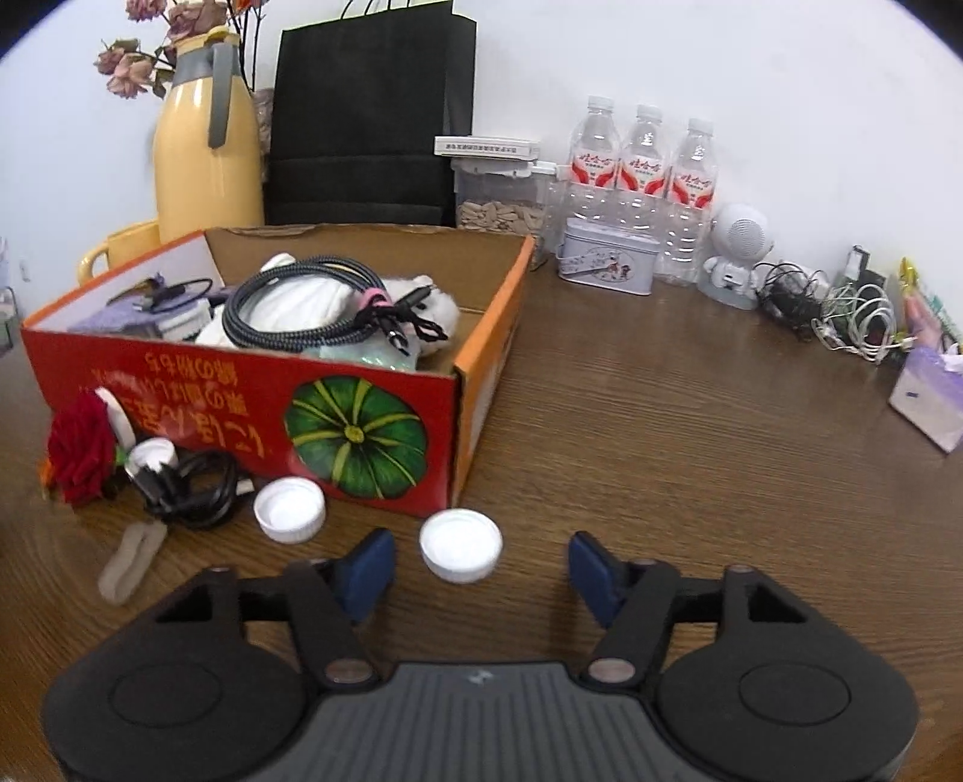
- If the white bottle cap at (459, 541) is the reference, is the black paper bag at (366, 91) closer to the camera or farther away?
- Farther.
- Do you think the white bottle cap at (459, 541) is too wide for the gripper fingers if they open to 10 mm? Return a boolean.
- True
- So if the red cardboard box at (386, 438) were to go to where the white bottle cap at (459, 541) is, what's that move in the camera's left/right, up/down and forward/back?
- Right 26 mm, down 39 mm, forward 7 mm.
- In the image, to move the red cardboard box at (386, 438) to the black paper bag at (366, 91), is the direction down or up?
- Up.
